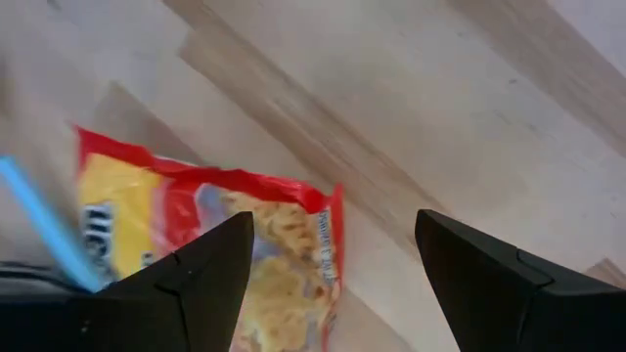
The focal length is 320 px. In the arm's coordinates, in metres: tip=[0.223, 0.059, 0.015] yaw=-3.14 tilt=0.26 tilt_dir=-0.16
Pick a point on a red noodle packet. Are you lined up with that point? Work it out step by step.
Red noodle packet: pixel (284, 262)
Spot straight below the gripper: (343, 226)
Error right in the image ~ -0.020 m
Error up in the image ~ -0.015 m
Image right, in the arm's axes = (cos(yaw), sin(yaw)) = (cos(-3.14), sin(-3.14)) = (-1.000, -0.002)
Image up, in the arm's axes = (-sin(yaw), cos(yaw)) = (0.002, -1.000)
Move = error right * image right + error up * image up = -0.020 * (-1.000, -0.002) + (-0.015) * (0.002, -1.000) = (0.020, 0.015) m
Target = tip + move = (0.223, 0.059) + (0.020, 0.015) = (0.243, 0.074) m
Length of the move = sqrt(0.020**2 + 0.015**2) = 0.025 m
Lined up (within 0.02 m)? 0.025 >= 0.02, so no
